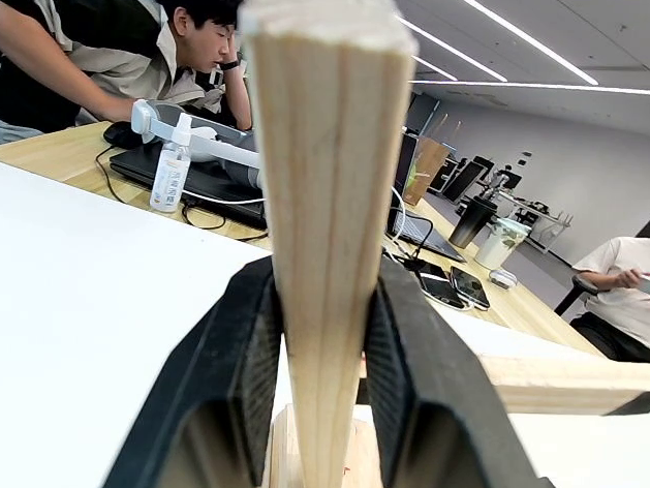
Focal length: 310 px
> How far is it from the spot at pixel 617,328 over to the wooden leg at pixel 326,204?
Around 1.850 m
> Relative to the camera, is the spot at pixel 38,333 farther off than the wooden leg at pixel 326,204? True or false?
True
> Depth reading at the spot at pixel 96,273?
Around 0.302 m
